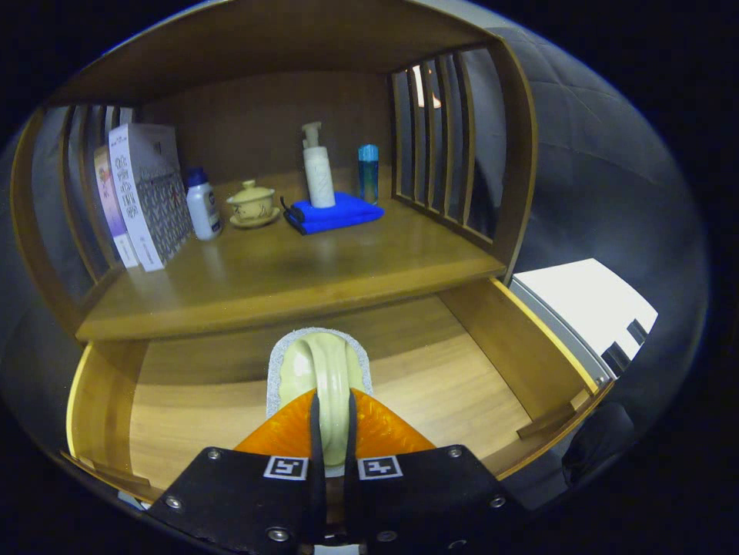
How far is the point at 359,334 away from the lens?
12.65 inches

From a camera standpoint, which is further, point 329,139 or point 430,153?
point 329,139

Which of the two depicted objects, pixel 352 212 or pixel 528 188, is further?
pixel 352 212

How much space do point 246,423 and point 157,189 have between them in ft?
1.198

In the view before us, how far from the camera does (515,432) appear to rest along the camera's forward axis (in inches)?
7.75

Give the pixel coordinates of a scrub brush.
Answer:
[318,365]

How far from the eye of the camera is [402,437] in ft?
0.278

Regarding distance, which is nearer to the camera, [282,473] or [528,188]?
[282,473]

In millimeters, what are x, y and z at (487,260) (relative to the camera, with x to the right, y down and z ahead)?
(150, -26, 293)

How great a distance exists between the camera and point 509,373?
25.5 cm

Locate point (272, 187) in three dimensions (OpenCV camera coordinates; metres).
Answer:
(-0.180, -0.202, 0.434)

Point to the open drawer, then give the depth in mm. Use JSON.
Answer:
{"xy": [487, 338], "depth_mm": 296}

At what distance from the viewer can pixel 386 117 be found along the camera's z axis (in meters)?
0.426

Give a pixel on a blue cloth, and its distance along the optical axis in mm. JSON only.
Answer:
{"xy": [338, 216], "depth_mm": 363}

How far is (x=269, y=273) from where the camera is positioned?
10.09 inches

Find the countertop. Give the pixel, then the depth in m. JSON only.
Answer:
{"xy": [295, 269], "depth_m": 0.264}

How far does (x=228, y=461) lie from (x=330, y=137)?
1.745ft

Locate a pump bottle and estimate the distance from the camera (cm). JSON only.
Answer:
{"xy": [318, 170], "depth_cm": 37.7}

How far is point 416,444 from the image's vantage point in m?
0.079

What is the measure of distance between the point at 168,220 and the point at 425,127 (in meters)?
0.442

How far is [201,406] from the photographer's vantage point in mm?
201

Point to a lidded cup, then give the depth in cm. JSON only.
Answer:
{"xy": [252, 205], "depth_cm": 33.5}

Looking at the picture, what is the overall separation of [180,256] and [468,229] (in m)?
0.418
